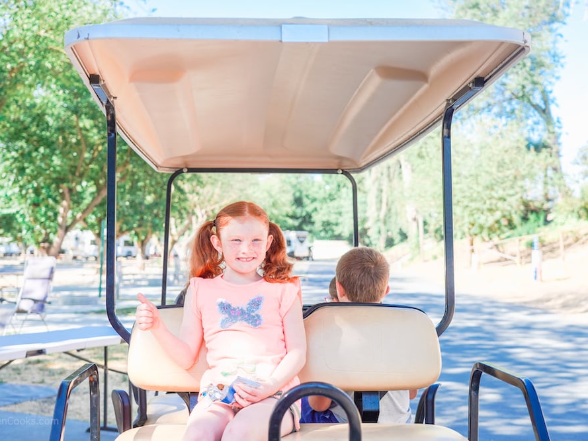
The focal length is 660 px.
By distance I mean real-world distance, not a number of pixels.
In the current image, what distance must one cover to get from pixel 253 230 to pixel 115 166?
2.59 ft

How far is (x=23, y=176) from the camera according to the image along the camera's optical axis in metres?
15.0

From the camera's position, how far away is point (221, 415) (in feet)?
6.96

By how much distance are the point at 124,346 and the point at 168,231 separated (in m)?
5.14

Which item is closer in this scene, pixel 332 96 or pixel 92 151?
pixel 332 96

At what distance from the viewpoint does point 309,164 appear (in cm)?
415

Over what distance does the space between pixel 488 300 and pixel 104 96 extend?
14644mm

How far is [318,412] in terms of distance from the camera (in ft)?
8.67

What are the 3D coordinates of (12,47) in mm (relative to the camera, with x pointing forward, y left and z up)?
(11475, 4958, 3045)

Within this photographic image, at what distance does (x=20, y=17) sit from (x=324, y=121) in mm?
10240

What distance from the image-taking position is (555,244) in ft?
86.5

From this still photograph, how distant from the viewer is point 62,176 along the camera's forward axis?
15186 mm

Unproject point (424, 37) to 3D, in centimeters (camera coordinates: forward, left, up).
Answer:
(194, -39, 54)

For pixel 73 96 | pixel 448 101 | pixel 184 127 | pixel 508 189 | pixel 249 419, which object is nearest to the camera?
pixel 249 419

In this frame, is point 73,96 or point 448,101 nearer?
point 448,101

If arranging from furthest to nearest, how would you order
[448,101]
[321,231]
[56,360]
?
[321,231], [56,360], [448,101]

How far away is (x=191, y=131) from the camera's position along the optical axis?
11.0 feet

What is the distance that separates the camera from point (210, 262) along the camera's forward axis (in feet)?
8.97

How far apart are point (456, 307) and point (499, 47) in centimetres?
1250

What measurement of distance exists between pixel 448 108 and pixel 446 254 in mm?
631

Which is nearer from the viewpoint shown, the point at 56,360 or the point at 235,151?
the point at 235,151

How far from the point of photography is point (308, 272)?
30879 millimetres

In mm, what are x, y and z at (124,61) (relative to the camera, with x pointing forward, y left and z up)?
(2299, 599, 559)
